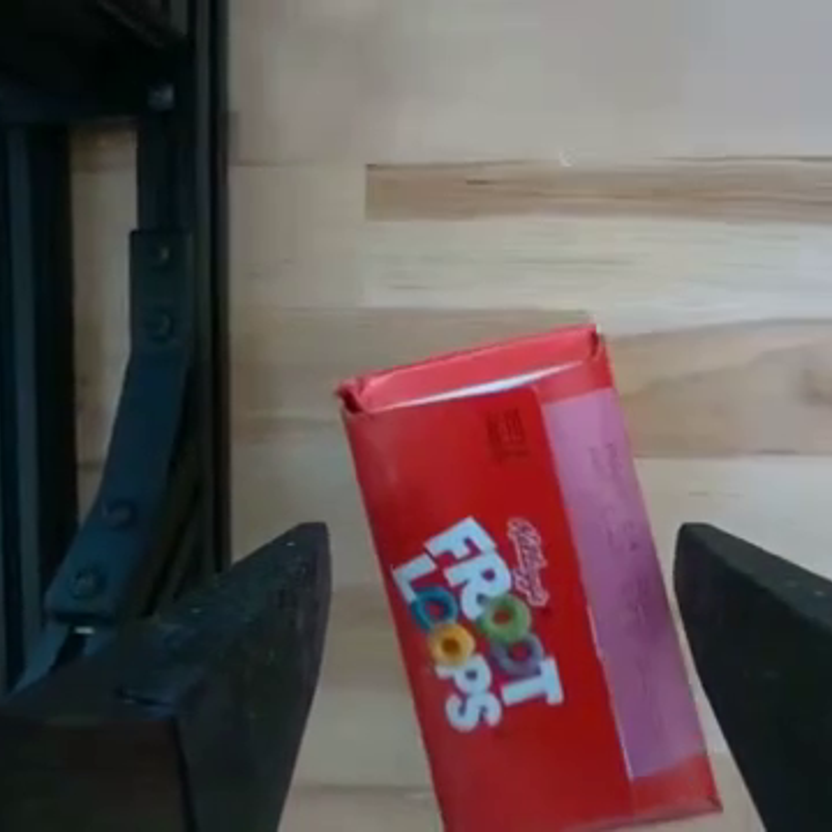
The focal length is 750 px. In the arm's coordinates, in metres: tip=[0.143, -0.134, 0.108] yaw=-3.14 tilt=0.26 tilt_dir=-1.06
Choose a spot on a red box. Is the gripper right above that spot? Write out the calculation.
Red box: pixel (555, 708)
Where the gripper would land: (505, 553)
Offset right in the picture ≈ 0.008 m
Offset up in the picture ≈ -0.022 m
Picture right, in the arm's axes = (cos(yaw), sin(yaw)) = (cos(-3.14), sin(-3.14)) = (-1.000, -0.002)
Picture up, in the arm's axes = (-sin(yaw), cos(yaw)) = (0.002, -1.000)
Move = offset right × picture right + offset up × picture up = 0.008 × (-1.000, -0.002) + (-0.022) × (0.002, -1.000) = (-0.008, 0.022) m
Goal = tip + move = (0.143, -0.134) + (-0.008, 0.022) = (0.135, -0.112) m
Distance to move = √((-0.008)² + 0.022²) = 0.023 m
Lined up (within 0.02 m)? 0.023 ≥ 0.02, so no
